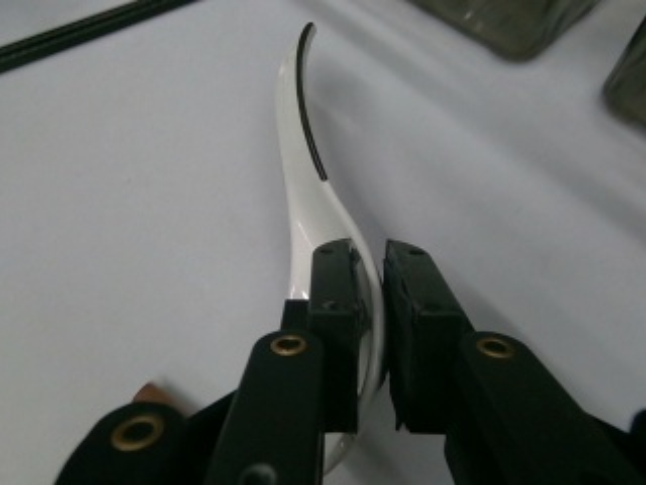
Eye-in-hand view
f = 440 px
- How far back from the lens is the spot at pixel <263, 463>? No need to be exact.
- 5 centimetres
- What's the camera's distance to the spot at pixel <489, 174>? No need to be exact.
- 14 centimetres
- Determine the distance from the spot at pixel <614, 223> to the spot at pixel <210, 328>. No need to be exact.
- 12 centimetres
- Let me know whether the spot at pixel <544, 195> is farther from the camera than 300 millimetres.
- No
